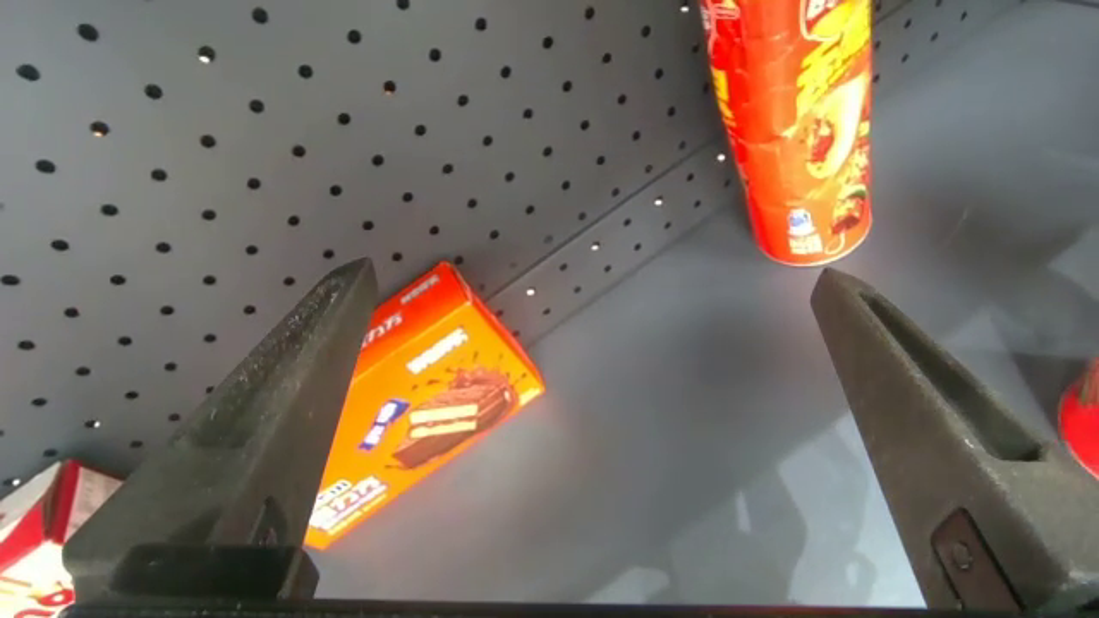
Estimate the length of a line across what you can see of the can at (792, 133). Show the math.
Real size ≈ 7.2 cm
Edge pixels: (727, 133), (868, 133)
Apparent size = 868 - 727 = 141 px
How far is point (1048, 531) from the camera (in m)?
0.065
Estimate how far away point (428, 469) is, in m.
0.346
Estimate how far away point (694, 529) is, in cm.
27.0
